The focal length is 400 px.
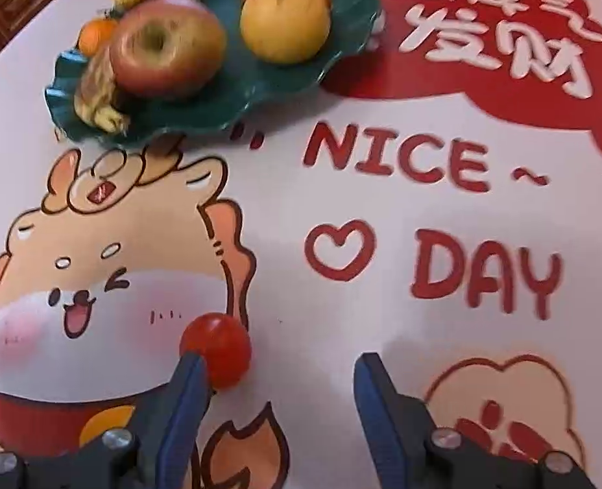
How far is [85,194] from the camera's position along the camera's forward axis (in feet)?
0.681

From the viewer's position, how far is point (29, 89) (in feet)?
0.954

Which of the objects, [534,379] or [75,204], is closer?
[534,379]

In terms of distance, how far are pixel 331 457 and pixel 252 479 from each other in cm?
3.1

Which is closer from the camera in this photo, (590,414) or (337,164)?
(590,414)

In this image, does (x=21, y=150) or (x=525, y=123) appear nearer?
(x=525, y=123)

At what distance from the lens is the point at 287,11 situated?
185 millimetres

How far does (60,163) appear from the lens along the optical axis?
226 mm

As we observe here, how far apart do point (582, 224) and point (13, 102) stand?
1.468 feet

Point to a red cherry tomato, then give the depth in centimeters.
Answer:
(216, 342), 13.5 centimeters

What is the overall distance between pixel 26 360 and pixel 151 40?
7.14 inches

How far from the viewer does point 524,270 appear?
153 mm

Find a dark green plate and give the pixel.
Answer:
[278,85]

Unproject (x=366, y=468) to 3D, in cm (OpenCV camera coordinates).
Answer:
(2.5, 8.1, 12.7)

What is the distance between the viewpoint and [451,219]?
169 mm

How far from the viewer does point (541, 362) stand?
134 mm

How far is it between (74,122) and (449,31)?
0.840 feet

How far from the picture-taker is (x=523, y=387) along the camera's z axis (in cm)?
13.1

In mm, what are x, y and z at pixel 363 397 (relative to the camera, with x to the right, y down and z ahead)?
(18, 44, 108)
